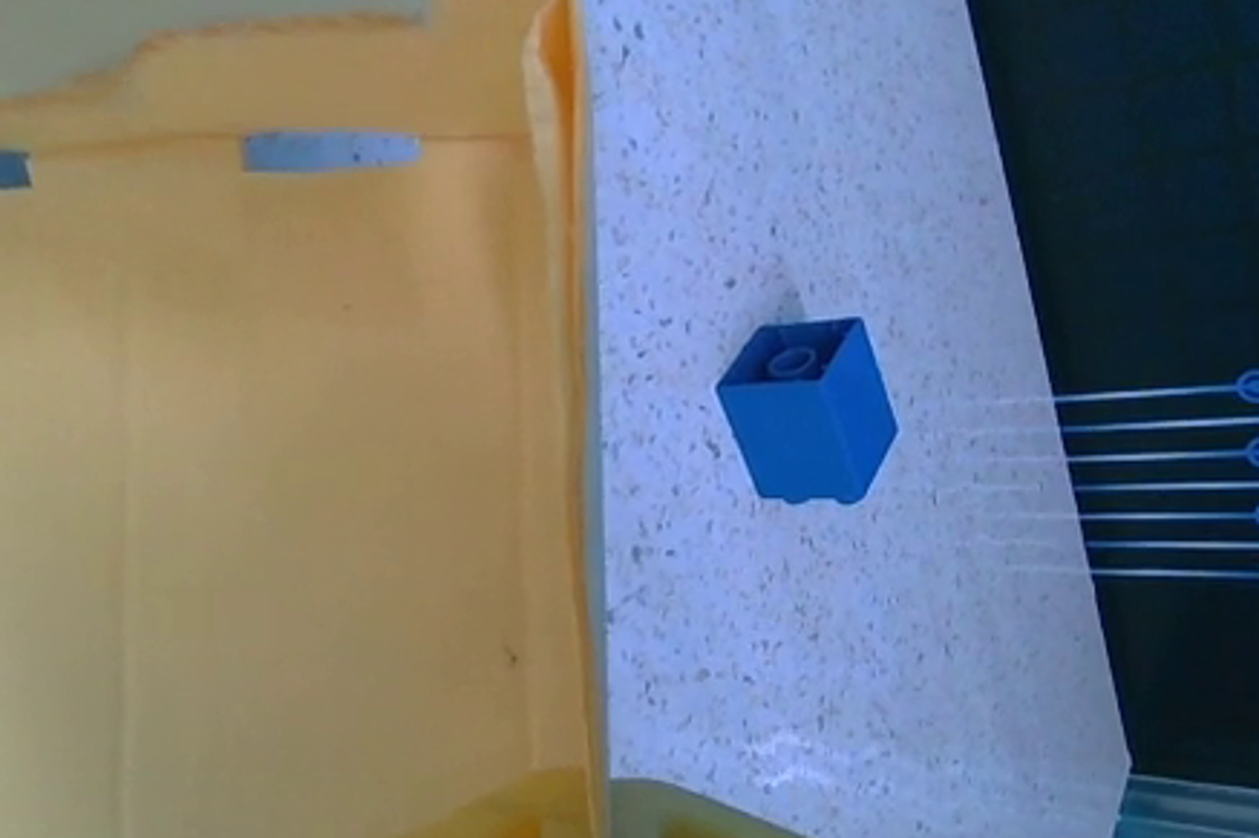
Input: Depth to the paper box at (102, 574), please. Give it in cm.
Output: 14.3
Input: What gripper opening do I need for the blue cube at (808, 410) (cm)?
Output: 4.3
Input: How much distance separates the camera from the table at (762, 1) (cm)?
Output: 33.5
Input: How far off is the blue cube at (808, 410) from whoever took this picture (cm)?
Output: 29.2
